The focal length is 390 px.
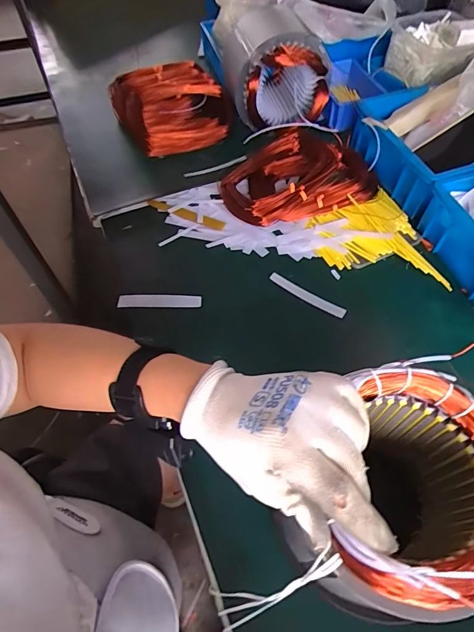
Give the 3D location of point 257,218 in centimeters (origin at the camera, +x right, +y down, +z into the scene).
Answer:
(3.0, -14.1, 56.4)

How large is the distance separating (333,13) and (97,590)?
903 mm

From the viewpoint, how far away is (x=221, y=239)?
1.863 ft

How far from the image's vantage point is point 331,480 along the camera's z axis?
8.39 inches

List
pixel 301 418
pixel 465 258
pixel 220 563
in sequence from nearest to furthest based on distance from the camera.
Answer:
1. pixel 301 418
2. pixel 220 563
3. pixel 465 258

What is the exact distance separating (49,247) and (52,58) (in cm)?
72.9

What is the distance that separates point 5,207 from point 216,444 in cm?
77.2

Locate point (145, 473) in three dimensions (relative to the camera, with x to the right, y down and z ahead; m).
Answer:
(-0.139, 0.238, 0.594)

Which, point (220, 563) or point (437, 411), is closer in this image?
point (437, 411)

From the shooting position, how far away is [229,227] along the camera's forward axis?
0.576 meters

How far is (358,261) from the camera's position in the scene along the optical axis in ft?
1.801

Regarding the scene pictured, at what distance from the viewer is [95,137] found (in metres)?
0.695

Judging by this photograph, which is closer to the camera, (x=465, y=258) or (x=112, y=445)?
(x=465, y=258)

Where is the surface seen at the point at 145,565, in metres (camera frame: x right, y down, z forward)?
(-0.107, 0.292, 0.460)

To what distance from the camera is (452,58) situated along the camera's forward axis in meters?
0.675

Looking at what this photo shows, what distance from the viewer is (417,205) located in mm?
578

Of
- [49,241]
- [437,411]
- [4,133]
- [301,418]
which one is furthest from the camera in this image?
[4,133]

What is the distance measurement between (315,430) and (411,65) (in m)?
0.717

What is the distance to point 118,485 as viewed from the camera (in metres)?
0.567

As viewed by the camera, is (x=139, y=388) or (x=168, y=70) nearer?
(x=139, y=388)

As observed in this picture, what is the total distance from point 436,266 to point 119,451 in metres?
0.546

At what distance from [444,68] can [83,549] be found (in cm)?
90.8

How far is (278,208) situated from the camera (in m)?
0.567
